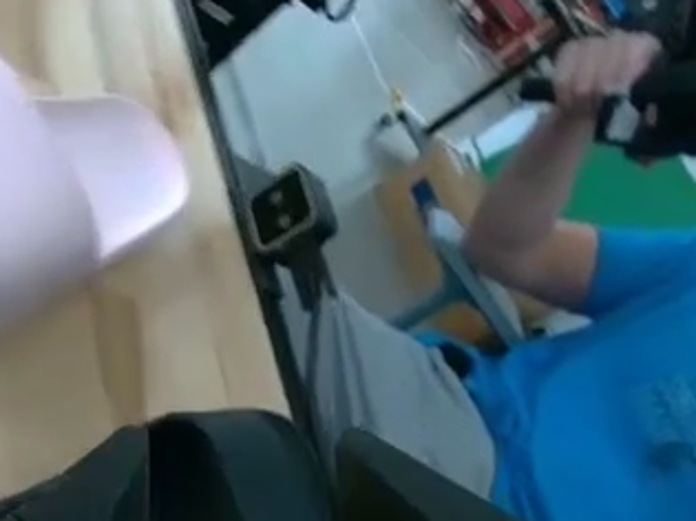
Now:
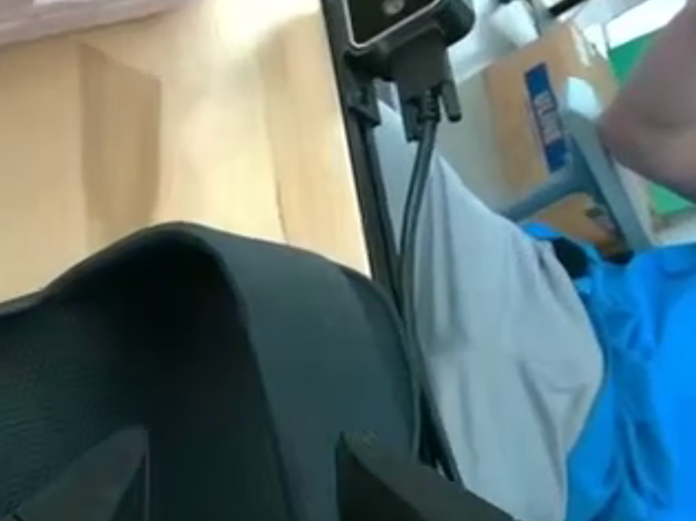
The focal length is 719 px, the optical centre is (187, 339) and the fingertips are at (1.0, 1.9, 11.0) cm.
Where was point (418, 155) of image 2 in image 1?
[312, 321]
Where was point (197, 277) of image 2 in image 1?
[190, 444]
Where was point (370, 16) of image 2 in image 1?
[269, 229]
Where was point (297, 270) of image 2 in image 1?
[246, 428]
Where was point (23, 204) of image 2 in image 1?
[69, 396]
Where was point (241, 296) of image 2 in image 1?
[214, 445]
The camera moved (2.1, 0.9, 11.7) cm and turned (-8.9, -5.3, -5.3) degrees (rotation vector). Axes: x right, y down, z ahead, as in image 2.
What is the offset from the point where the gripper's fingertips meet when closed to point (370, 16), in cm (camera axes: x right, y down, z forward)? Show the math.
In image 1: (269, 229)
Lens distortion: small
With the camera's turn undone = (269, 229) rotated by (8.9, 5.3, 5.3) degrees = (357, 120)
Disparity in y = 120 - 16 = 104 px
Pixels from centre = 120 - 339 = -219 px
Depth = (focal length * move down - pixels from centre * move ahead) / disparity = (719 * 0.9 - (-219) * 11.7) / 104 = (647.1 - (-2562.3)) / 104 = 3209.4 / 104 = 30.9 cm
Right of the camera = (x - centre x) * depth / focal length = (370 - 187) * 30.9 / 719 = 7.9 cm
Down from the camera = (y - centre y) * depth / focal length = (16 - 339) * 30.9 / 719 = -13.9 cm
From the fingertips = (right, down, depth) - fingertips = (7.9, -13.9, 30.9) - (1.0, 1.9, 11.0) = (6.9, -15.8, 19.9) cm
Between the fingers? no
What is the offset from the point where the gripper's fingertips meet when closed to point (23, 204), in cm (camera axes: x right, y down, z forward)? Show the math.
In image 1: (69, 396)
Lens distortion: small
With the camera's turn undone = (69, 396) rotated by (8.9, 5.3, 5.3) degrees = (137, 276)
Disparity in x = 137 - 23 = 114 px
Pixels from centre = 137 - 187 = -50 px
Depth = (focal length * move right - pixels from centre * move ahead) / disparity = (719 * 2.1 - (-50) * 11.7) / 114 = (1509.9 - (-585)) / 114 = 2094.9 / 114 = 18.4 cm
Right of the camera = (x - centre x) * depth / focal length = (23 - 187) * 18.4 / 719 = -4.2 cm
Down from the camera = (y - centre y) * depth / focal length = (204 - 339) * 18.4 / 719 = -3.5 cm
From the fingertips = (right, down, depth) - fingertips = (-4.2, -3.5, 18.4) - (1.0, 1.9, 11.0) = (-5.2, -5.4, 7.4) cm
Between the fingers? no
